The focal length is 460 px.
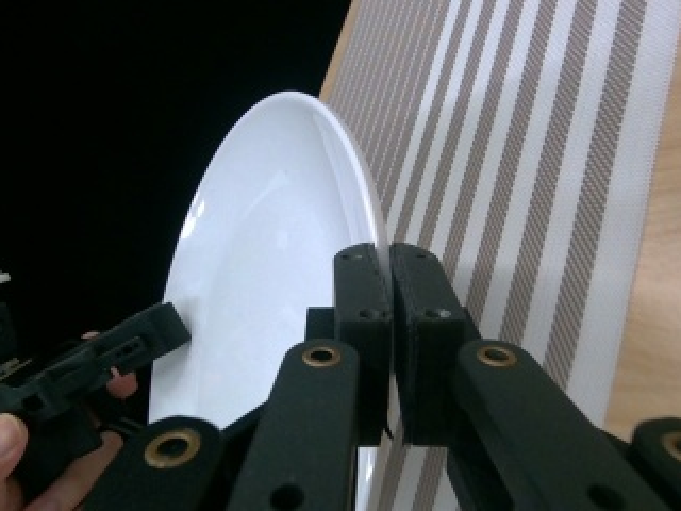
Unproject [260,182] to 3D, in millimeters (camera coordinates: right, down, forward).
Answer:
(-36, -33, 207)

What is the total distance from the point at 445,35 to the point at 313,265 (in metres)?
0.218

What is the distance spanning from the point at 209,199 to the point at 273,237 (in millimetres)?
53

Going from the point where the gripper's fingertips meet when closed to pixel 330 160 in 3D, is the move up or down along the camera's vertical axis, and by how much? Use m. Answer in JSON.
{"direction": "up", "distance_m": 0.041}

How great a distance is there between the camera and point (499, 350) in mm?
71

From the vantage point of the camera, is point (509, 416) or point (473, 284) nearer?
point (509, 416)

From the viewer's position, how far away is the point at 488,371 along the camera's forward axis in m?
0.065

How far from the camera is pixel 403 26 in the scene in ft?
1.198

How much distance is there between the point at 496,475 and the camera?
0.064 meters

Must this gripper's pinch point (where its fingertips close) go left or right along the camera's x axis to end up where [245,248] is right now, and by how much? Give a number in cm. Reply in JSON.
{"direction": "left", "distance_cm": 5.4}

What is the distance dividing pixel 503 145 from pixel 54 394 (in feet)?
0.807

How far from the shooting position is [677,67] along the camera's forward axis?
170mm

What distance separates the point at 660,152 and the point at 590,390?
0.088m

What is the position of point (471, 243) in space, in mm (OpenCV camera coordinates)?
(63, -6, 224)

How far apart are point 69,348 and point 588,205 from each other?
0.291 meters

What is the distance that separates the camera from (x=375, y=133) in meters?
0.342

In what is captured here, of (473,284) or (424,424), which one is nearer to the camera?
(424,424)

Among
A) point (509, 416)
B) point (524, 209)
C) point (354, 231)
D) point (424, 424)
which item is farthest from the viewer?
point (524, 209)

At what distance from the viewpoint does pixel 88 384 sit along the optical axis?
0.223 metres

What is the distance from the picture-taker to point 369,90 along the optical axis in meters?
0.375

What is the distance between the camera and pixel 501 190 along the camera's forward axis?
0.719 feet

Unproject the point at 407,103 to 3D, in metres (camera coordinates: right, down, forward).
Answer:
(0.046, -0.105, 0.318)

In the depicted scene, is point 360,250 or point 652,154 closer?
point 360,250

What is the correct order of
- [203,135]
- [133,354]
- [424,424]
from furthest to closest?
[203,135], [133,354], [424,424]

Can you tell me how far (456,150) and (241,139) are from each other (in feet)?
0.392

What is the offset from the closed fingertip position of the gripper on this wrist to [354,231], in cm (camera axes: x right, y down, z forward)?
(-0.6, -1.4, 2.5)

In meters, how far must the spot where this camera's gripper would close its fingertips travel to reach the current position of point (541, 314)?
0.098
